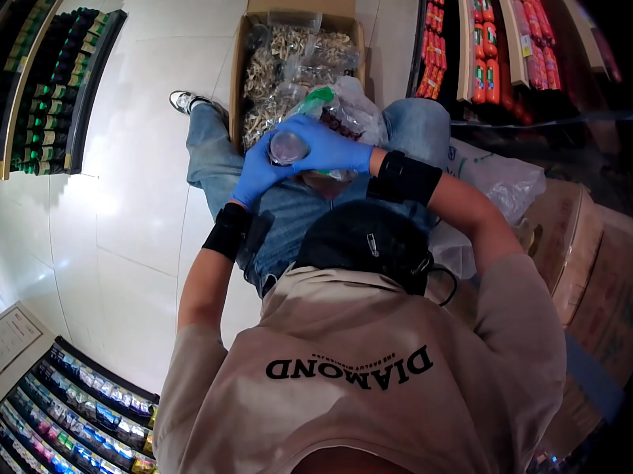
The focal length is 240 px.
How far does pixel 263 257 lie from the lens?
47.6 centimetres

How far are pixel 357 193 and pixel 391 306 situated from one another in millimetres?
250

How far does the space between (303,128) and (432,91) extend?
747 millimetres

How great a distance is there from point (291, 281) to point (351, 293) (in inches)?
4.42

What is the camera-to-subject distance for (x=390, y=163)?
0.372 metres

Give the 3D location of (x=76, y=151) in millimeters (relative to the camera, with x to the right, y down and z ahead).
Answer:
(-1312, -488, 782)

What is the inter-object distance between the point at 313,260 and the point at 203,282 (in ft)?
0.623

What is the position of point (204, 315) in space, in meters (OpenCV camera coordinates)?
(-0.181, 0.130, 0.354)

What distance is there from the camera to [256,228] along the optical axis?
465 millimetres

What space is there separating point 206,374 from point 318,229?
0.290 metres

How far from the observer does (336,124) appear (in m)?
0.569

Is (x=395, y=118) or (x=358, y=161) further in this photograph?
(x=395, y=118)

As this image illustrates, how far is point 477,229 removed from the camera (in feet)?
1.031

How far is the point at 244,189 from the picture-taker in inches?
18.21

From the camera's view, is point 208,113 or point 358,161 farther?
point 208,113

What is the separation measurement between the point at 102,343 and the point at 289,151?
196.7 centimetres

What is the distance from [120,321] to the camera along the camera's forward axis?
1.107 m

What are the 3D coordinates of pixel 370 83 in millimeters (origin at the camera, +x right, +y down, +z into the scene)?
(258, -680, 909)

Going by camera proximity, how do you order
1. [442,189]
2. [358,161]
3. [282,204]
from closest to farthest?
[442,189], [358,161], [282,204]

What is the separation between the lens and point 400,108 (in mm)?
525

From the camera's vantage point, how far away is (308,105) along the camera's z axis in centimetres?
46.3

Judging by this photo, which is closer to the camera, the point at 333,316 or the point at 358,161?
the point at 333,316

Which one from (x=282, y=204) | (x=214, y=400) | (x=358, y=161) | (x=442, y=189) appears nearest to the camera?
(x=214, y=400)
